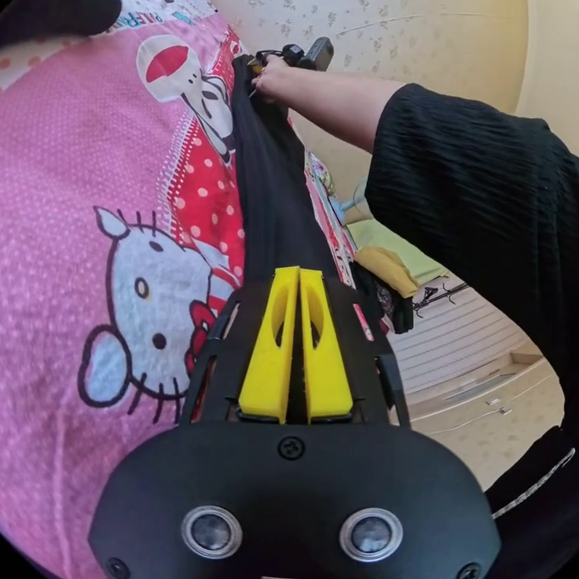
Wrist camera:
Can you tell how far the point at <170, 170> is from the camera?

roughly 0.124 metres

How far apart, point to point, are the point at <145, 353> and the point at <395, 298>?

roughly 1.187 metres

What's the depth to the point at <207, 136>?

roughly 0.178 metres

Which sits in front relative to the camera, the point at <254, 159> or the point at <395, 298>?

the point at <254, 159>

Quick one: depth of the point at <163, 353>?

roughly 0.075 metres

